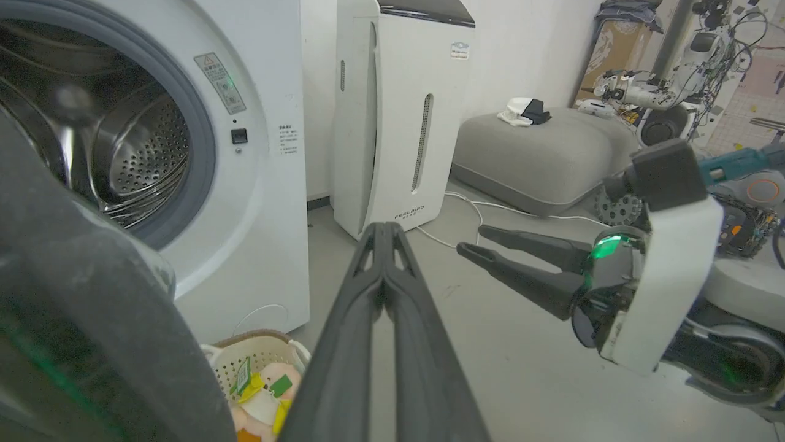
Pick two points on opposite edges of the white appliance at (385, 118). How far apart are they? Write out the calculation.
Physical span ≈ 40.6 cm
Edges: (335, 116), (458, 121)
Apparent span = √((458 - 335)² + (121 - 116)²) = 123 px
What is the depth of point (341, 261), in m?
0.95
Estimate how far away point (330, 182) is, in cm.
119.3
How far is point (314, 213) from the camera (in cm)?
119.0
